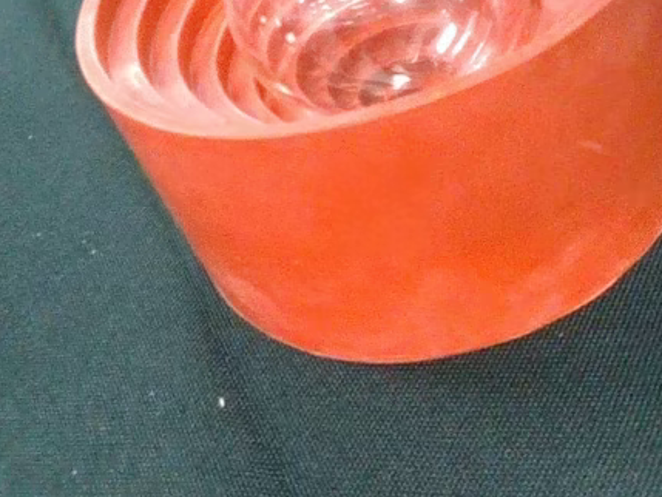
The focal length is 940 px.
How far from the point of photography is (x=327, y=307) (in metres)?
0.143

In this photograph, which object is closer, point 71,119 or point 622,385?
point 622,385

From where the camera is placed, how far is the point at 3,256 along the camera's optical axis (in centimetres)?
20.0

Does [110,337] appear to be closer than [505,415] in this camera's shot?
No

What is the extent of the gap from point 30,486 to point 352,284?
6.5 centimetres

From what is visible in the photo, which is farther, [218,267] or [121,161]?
[121,161]

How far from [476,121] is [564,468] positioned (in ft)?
0.165

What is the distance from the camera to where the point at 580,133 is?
0.412 ft

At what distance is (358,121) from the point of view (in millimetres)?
114

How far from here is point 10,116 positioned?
237mm

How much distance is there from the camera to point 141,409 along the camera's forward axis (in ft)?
0.526

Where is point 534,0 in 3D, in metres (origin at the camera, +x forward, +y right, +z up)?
(0.150, 0.032, 0.039)

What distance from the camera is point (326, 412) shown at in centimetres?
14.9

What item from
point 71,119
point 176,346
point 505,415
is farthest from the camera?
point 71,119

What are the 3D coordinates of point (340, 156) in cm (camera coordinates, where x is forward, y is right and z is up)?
(11.8, 0.1, 1.2)

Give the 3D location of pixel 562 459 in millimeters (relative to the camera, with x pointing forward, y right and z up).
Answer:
(132, 32, -29)

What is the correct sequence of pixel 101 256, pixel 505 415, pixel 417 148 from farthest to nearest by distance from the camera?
pixel 101 256 > pixel 505 415 > pixel 417 148

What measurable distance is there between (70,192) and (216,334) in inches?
2.45

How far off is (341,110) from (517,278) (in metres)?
0.039

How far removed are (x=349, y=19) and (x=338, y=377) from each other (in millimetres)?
57

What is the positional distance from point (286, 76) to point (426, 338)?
1.90 inches

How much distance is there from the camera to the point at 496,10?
146 millimetres

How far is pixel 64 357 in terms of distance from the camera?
0.174 m
